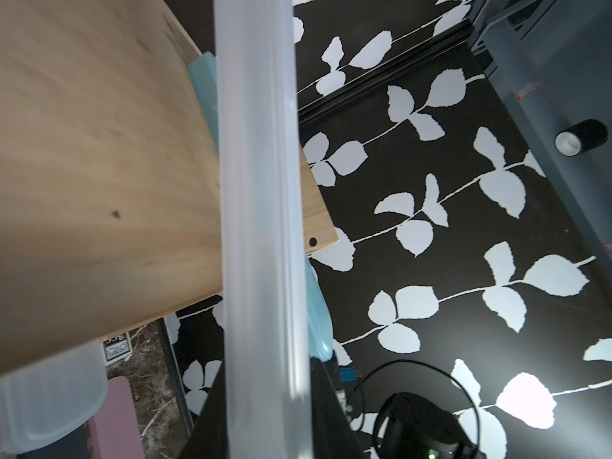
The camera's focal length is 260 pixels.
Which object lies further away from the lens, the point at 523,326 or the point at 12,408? The point at 523,326
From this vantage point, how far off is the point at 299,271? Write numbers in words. Seven centimetres
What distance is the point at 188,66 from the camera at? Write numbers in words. Seventeen centimetres
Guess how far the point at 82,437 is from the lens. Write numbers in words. Thirty-six centimetres
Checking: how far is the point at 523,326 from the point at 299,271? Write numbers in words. Seventy-one centimetres
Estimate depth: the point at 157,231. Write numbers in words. Eight centimetres
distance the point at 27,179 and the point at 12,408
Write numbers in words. Twenty-three centimetres
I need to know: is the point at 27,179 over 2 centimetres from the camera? Yes
